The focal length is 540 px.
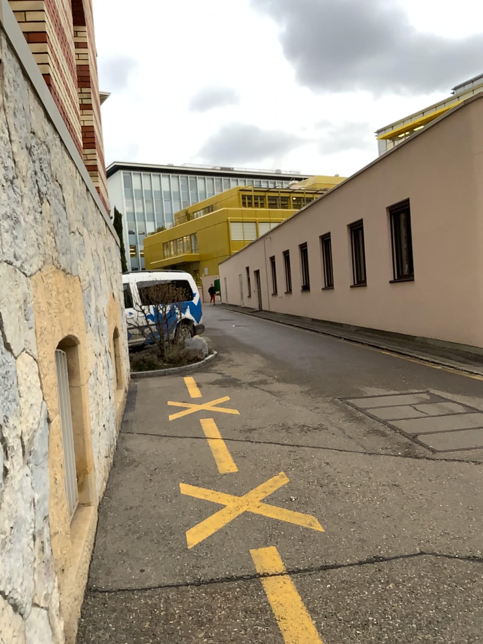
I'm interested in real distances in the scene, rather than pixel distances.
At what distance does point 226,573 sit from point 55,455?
112 centimetres

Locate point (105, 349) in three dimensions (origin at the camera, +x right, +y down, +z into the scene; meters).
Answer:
(-1.25, 0.32, 4.97)

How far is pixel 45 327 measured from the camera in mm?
2264

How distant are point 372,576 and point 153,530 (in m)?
1.28

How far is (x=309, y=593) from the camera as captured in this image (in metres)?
2.49

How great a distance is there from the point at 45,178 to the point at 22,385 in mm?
1149

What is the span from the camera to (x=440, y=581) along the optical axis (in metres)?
2.56

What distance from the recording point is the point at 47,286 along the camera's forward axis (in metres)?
2.41

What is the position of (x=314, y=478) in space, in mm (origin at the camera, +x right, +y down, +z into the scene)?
(542, 1194, 3936)

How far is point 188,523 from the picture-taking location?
3.23 meters

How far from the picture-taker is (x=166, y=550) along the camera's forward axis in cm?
293

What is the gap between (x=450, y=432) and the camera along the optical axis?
486cm

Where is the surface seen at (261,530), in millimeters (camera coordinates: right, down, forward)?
(124, 1258, 3133)

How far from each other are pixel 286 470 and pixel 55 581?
94.1 inches

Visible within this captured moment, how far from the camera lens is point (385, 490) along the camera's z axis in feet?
11.9

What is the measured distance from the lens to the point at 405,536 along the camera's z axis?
3.00 metres
